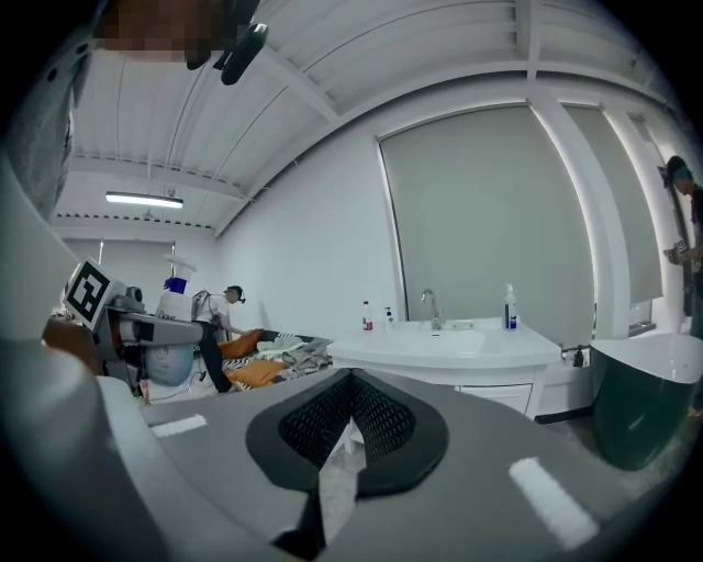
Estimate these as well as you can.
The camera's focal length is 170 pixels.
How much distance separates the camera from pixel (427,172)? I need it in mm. 1145mm
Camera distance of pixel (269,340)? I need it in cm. 193.8cm
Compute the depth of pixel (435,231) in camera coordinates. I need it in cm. 115.3cm
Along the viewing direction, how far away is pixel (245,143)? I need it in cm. 139.9cm
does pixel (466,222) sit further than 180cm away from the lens No
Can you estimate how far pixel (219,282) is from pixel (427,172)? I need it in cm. 442.8cm
